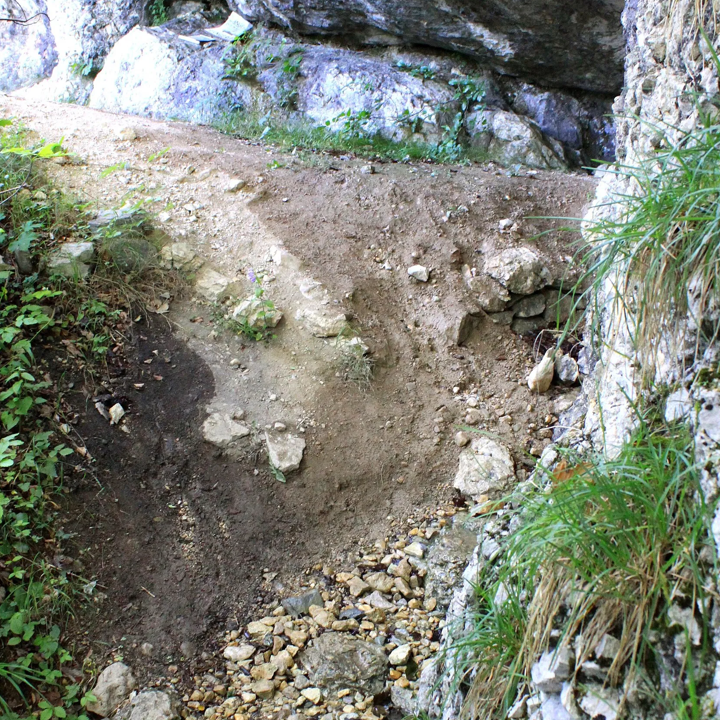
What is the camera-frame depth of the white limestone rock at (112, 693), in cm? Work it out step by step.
Opposite edges: (125, 664), (90, 712)
Physical size across the line of sight ≈ 27.1 cm
Size in pixels = √((125 − 90)² + (712 − 664)²) = 59 px
Focal length ≈ 790 px
Depth = focal length × physical size / size in pixels = 790 × 27.1 / 59 = 362.9 cm
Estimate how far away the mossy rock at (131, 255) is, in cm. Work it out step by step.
Opposite edges: (99, 252), (157, 252)
Physical size across the line of sight ≈ 37.9 cm
Size in pixels = 157 − 99 = 58 px
Depth = focal length × physical size / size in pixels = 790 × 37.9 / 58 = 516.2 cm
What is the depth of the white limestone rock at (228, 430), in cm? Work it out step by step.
Opposite edges: (211, 414), (247, 436)
Physical size across the line of sight ≈ 24.7 cm
Size in pixels = √((247 − 211)² + (436 − 414)²) = 42 px
Depth = focal length × physical size / size in pixels = 790 × 24.7 / 42 = 464.6 cm
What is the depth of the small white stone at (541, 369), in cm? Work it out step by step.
Opposite edges: (554, 350), (530, 389)
Physical size across the line of sight ≈ 31.3 cm
Size in pixels = √((554 − 530)² + (389 − 350)²) = 46 px
Depth = focal length × physical size / size in pixels = 790 × 31.3 / 46 = 537.5 cm
